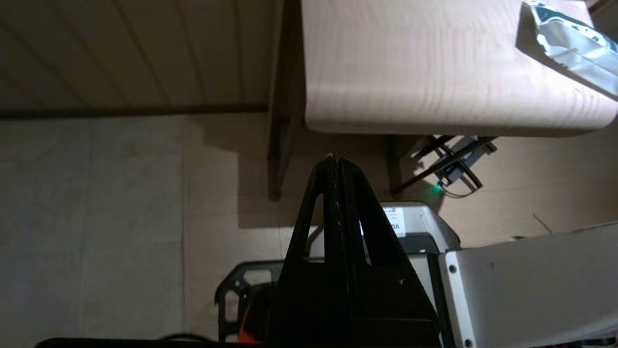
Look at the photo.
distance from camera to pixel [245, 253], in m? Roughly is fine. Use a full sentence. The estimated depth of pixel [245, 253] from the camera is 1.07 m.
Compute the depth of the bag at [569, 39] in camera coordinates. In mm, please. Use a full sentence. From the viewpoint of this photo, the bag at [569, 39] is 456 mm away.
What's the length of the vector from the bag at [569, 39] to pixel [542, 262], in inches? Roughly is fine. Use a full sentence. The real-world distance between the bag at [569, 39] and pixel [542, 262] is approximately 13 in.
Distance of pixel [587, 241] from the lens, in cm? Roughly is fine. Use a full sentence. The camera sees pixel [587, 241] at a depth of 31 cm.
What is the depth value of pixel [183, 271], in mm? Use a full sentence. Along the camera's viewing axis, pixel [183, 271] is 1029 mm out.
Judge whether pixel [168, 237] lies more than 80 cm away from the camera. yes
